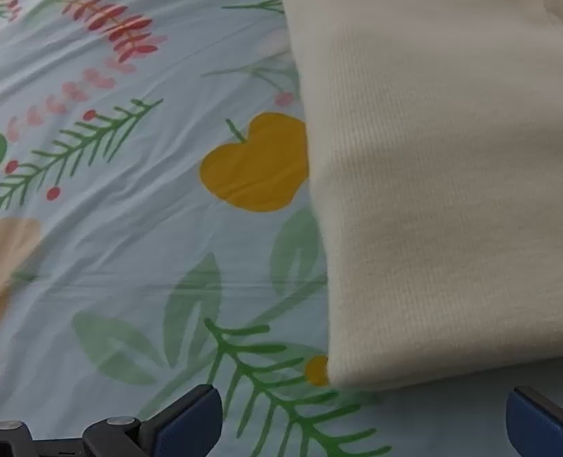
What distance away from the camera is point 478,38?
0.796 ft

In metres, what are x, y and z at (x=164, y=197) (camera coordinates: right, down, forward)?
(-0.062, -0.017, 0.268)

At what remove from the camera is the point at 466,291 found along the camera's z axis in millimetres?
176

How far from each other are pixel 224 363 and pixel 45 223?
0.139 m

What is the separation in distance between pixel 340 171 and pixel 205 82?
149 mm

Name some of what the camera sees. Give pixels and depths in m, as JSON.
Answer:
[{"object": "fruit-print cloth", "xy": [85, 241], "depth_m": 0.260}]

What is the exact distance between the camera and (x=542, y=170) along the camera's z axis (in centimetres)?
19.3

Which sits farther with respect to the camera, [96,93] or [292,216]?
[96,93]

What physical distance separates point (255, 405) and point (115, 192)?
0.466ft

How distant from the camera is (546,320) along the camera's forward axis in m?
0.165

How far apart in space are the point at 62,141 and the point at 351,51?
0.189 meters

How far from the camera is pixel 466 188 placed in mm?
192

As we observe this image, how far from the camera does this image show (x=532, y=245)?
180 mm

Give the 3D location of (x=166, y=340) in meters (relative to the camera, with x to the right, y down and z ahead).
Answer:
(-0.052, 0.049, 0.224)

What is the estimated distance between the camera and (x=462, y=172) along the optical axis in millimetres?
195

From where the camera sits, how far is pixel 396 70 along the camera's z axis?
0.741 ft

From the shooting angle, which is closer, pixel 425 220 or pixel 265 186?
pixel 425 220

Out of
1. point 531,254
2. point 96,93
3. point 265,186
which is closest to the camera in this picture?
point 531,254
